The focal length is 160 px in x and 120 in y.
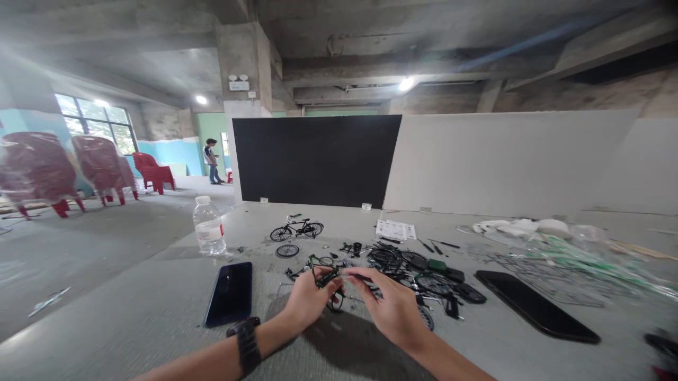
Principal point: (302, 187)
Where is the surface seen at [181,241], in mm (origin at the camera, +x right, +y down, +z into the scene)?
(-400, 239, 546)

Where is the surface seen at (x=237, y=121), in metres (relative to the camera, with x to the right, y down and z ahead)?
(-0.329, -0.451, 0.840)

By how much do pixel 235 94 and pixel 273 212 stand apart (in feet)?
6.729

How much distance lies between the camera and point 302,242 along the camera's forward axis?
0.543 meters

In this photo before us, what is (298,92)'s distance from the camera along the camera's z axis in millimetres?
3429

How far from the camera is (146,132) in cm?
568.8

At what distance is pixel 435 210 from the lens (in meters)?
0.863

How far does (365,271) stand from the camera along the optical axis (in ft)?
0.846

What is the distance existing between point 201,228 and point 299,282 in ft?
1.117

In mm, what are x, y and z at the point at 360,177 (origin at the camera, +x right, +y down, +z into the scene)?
(308, -71, 872)

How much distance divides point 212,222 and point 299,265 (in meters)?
0.298

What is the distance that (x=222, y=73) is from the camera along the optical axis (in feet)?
6.001

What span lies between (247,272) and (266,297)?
101 millimetres

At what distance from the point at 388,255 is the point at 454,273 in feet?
0.482

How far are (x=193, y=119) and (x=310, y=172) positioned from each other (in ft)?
20.021

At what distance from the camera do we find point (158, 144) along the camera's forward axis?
586.1 centimetres

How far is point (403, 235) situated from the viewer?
60.3 cm

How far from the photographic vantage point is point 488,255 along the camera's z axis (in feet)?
1.672
